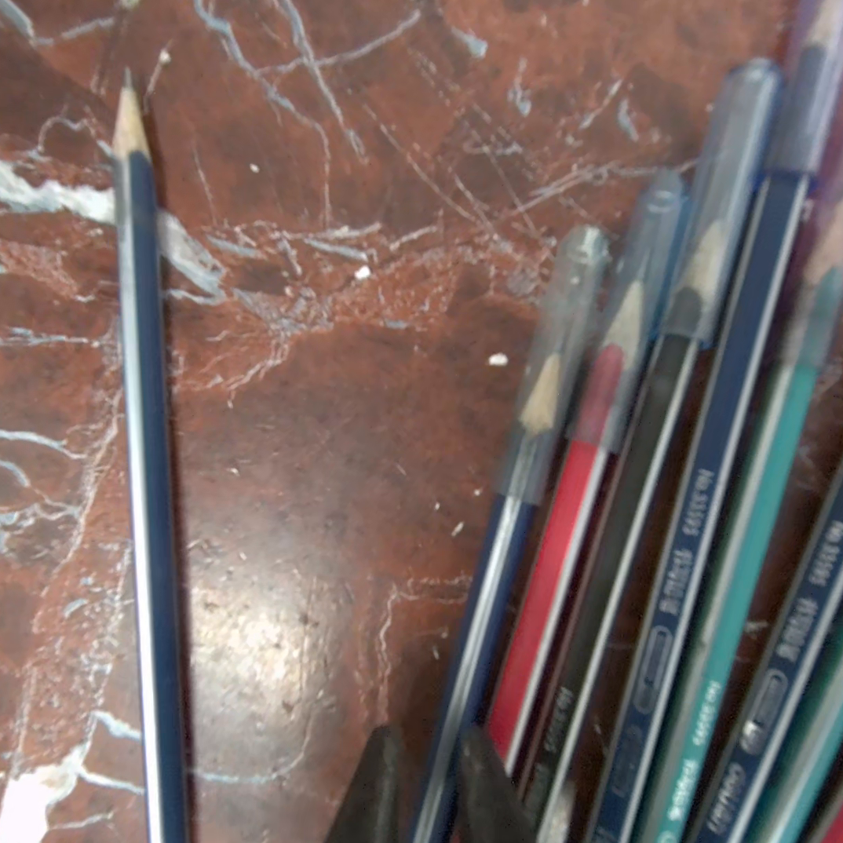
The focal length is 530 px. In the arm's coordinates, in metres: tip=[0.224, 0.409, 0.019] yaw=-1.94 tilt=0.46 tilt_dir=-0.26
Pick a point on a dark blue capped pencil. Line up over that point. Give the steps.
Dark blue capped pencil: pixel (493, 593)
Going straight down, the gripper lands at: (431, 732)
Offset right in the picture ~ 0.011 m
Offset up in the picture ~ 0.026 m
Picture right, in the arm's axes = (cos(yaw), sin(yaw)) = (cos(-1.94), sin(-1.94)) = (-0.361, -0.933)
Picture up, in the arm's axes = (-sin(yaw), cos(yaw)) = (0.933, -0.361)
Move = offset right * picture right + offset up * picture up = 0.011 * (-0.361, -0.933) + 0.026 * (0.933, -0.361) = (0.020, -0.020) m
Target = tip + move = (0.224, 0.409) + (0.020, -0.020) = (0.244, 0.389) m
Distance to move = sqrt(0.020**2 + (-0.020)**2) = 0.028 m
Lined up before moving (within 0.02 m)? 0.028 >= 0.02, so no
